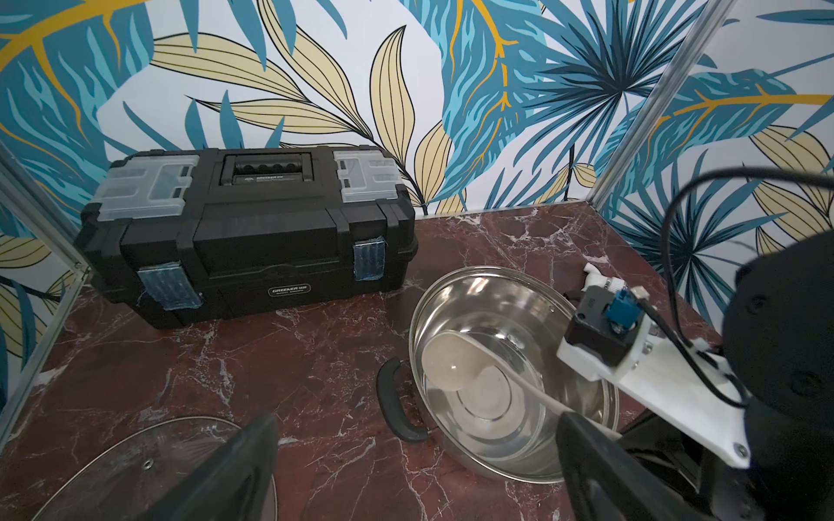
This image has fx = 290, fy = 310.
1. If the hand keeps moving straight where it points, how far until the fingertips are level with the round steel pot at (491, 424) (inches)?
8.3
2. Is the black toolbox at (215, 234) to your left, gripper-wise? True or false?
True.
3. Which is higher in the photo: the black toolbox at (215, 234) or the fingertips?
The black toolbox at (215, 234).
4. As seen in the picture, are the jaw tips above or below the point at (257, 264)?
Below.
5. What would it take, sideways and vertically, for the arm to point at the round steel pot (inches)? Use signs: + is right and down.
4.2, 11.8
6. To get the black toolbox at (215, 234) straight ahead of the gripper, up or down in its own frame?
down
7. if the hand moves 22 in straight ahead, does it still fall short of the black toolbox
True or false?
False.
